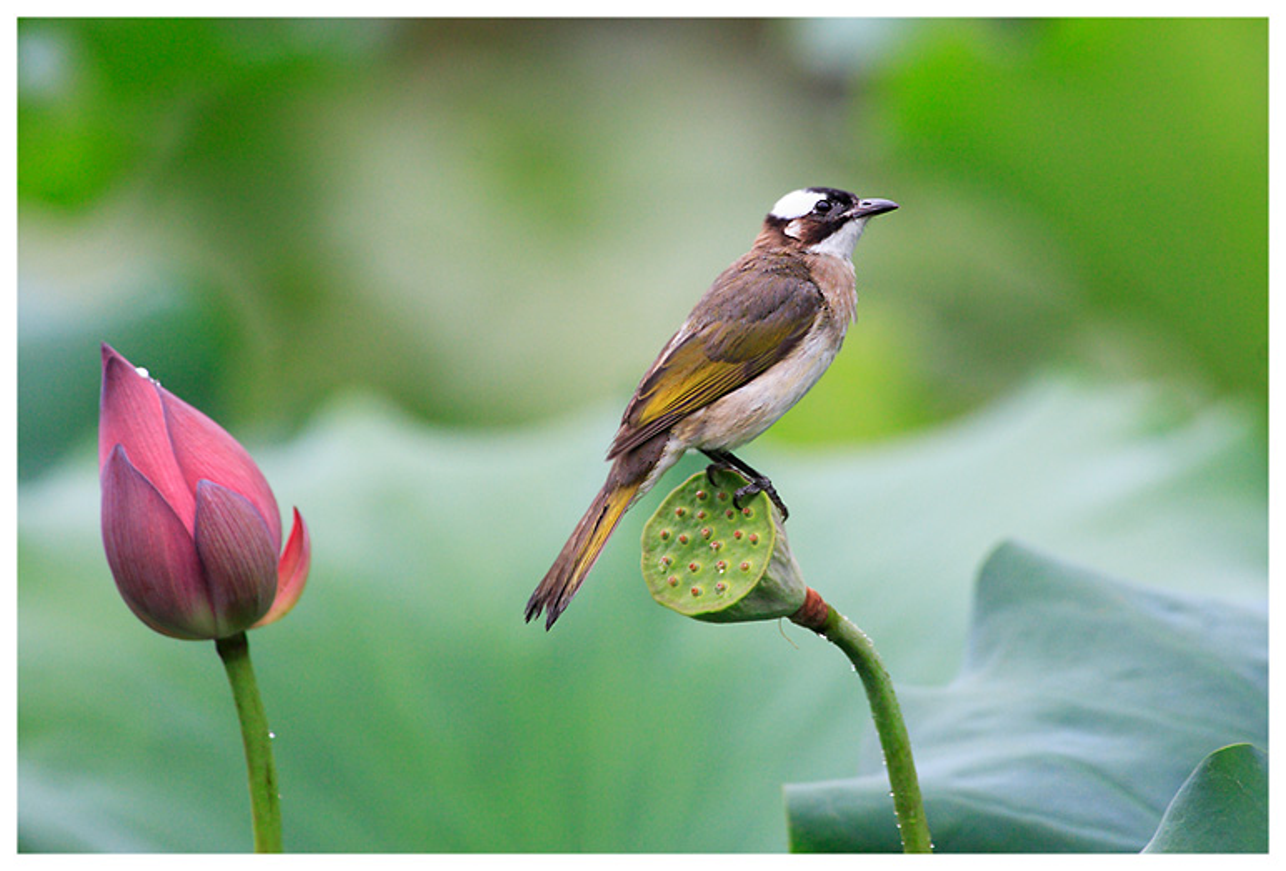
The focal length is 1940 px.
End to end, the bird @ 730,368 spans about 7.5 inches.
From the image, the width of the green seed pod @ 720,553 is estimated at 2.2 inches.
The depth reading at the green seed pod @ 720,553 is 24.8 inches.
